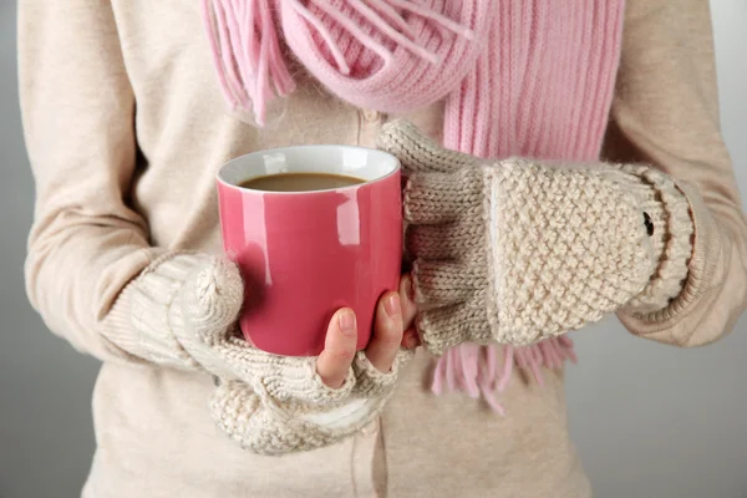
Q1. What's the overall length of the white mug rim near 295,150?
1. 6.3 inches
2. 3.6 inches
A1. 2.

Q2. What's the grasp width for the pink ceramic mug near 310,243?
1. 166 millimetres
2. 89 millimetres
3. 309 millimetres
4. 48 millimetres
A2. 2.

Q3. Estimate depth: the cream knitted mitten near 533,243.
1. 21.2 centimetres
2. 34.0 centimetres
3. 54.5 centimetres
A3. 3.

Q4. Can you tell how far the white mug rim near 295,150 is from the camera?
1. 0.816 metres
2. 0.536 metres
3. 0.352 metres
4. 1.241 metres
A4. 2.

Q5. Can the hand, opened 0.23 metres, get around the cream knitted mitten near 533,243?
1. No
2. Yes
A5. 2.

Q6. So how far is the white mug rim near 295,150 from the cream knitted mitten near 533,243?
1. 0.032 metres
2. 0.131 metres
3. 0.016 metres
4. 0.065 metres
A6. 2.

